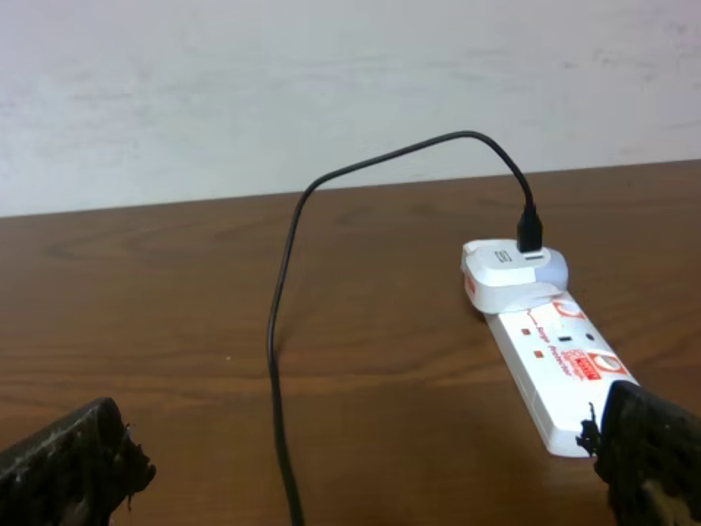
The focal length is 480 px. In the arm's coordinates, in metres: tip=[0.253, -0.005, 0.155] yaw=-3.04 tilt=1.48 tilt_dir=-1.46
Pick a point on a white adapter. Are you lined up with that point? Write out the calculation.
White adapter: pixel (561, 358)
Going straight down, the gripper lands: below the image
Offset right in the image ≈ 0.121 m
Offset up in the image ≈ 0.164 m
Image right, in the arm's axes = (cos(yaw), sin(yaw)) = (cos(-3.04), sin(-3.04)) = (-0.995, -0.101)
Image up, in the arm's axes = (-sin(yaw), cos(yaw)) = (0.101, -0.995)
Move = offset right × image right + offset up × image up = 0.121 × (-0.995, -0.101) + 0.164 × (0.101, -0.995) = (-0.104, -0.175) m
Target = tip + move = (0.253, -0.005) + (-0.104, -0.175) = (0.149, -0.180) m
Length of the move = √((-0.104)² + (-0.175)²) = 0.204 m
Lined up (within 0.02 m)? 0.204 ≥ 0.02, so no
